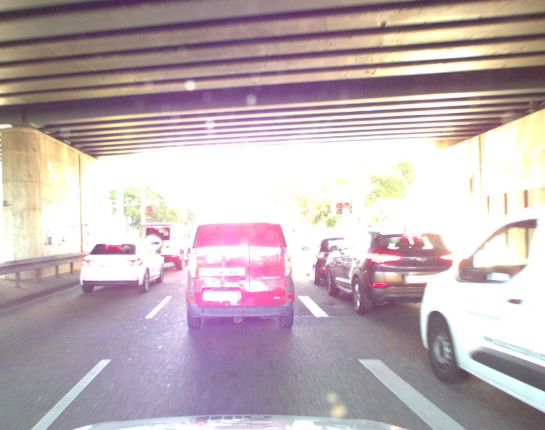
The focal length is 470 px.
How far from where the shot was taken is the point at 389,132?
19.1 m

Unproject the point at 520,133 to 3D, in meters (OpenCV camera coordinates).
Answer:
(7.35, -2.37, 15.19)

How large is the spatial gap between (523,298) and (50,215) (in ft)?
48.9

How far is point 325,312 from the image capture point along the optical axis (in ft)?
30.3

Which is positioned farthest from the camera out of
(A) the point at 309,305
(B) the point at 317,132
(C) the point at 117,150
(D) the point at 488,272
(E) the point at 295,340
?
(C) the point at 117,150

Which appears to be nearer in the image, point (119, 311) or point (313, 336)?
point (313, 336)

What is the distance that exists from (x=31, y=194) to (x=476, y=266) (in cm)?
1356

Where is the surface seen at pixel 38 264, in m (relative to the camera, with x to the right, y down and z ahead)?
(-6.47, 1.36, 12.40)

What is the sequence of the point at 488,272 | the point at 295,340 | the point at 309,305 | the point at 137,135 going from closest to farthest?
the point at 488,272 → the point at 295,340 → the point at 309,305 → the point at 137,135

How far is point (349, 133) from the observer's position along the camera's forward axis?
62.3 feet

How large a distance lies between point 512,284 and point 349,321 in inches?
189

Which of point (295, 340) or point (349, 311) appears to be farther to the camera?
point (349, 311)

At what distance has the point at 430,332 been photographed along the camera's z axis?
535 cm

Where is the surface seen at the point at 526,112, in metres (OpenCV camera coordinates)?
(8.18, -3.27, 16.62)

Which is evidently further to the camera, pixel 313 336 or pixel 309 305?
pixel 309 305

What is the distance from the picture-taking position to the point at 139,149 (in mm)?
20740

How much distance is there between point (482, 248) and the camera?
176 inches

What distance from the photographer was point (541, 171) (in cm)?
1418

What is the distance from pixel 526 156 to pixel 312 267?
7.05 metres

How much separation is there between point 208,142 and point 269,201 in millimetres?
60842

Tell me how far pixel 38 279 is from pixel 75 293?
10.9 ft

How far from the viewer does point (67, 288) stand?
13.0 m

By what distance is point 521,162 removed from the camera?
596 inches
